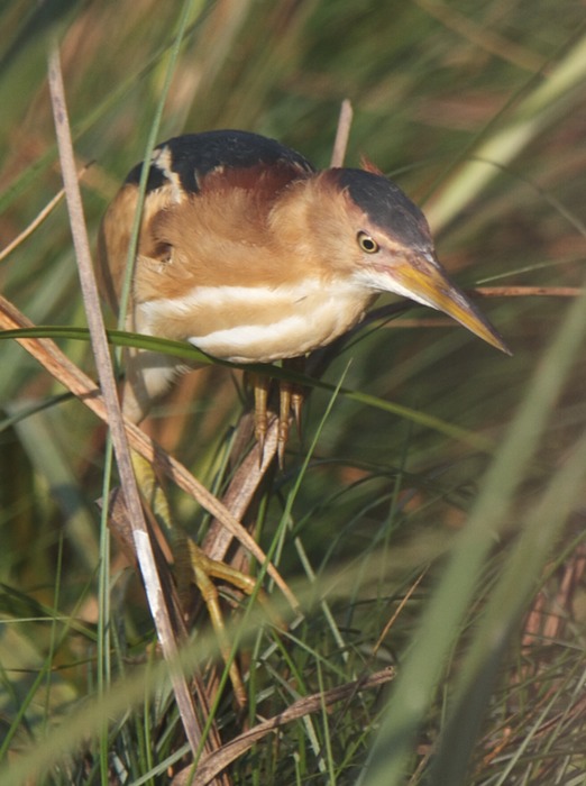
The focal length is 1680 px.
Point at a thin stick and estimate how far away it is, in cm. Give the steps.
Pixel: (116, 410)
Edge pixels: (54, 51), (194, 752)
Size in pixels = √((194 - 54)² + (752 - 51)²) = 715 px
Real size ≈ 20.4 cm
Depth = focal length × real size / size in pixels = 1680 × 20.4 / 715 = 47.9 cm
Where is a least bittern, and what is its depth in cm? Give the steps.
Pixel: (261, 258)
Edge pixels: (102, 262), (432, 255)
Size in pixels = √((432 - 102)² + (262 - 255)²) = 330 px
Real size ≈ 11.0 cm
Depth = focal length × real size / size in pixels = 1680 × 11.0 / 330 = 56.0 cm
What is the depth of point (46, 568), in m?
0.691
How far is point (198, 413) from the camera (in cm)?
75.8
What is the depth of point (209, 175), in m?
0.582
